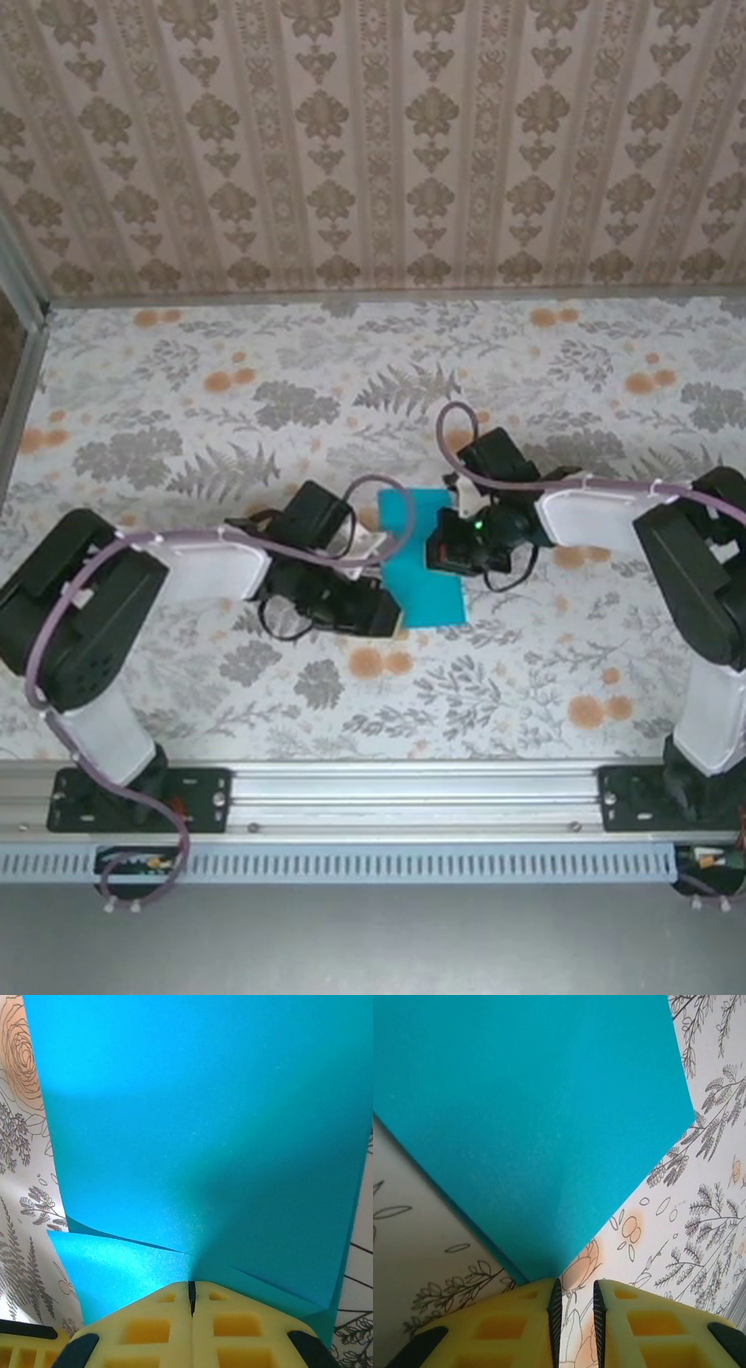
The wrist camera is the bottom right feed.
Input: My camera shows the paper @ (522, 1111); should I move up or down in this frame to point straight at it?
Output: up
Input: What side-to-side motion aligns the claw with the paper @ (522, 1111) (mm)?
Output: left 14
Input: Guess how far the paper @ (522, 1111) is from the lens. (in mm) Number only.
Output: 74
